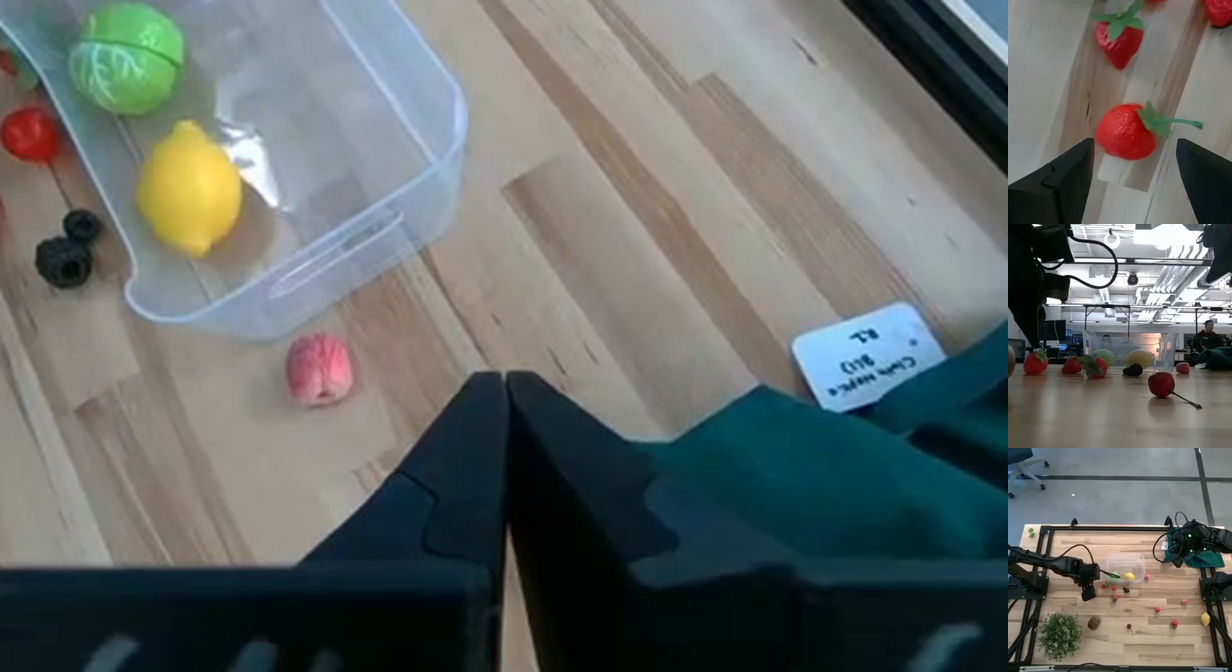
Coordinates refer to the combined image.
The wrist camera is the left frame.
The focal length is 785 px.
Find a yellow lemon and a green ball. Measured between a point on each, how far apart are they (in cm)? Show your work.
Yellow lemon: pixel (188, 195), depth ~ 33.8 cm
Green ball: pixel (128, 58), depth ~ 36.4 cm
Offset across the image ~ 7.6 cm
Depth offset = 36.4 - 33.8 = 2.6 cm
Total distance = sqrt(offset across the image**2 + depth offset**2) = sqrt(7.6**2 + 2.6**2) = 8.0 cm
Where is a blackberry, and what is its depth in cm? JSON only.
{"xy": [75, 245], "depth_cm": 36.3}
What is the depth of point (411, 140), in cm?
37.4
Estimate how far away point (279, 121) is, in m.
0.384
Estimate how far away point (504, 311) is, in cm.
34.5
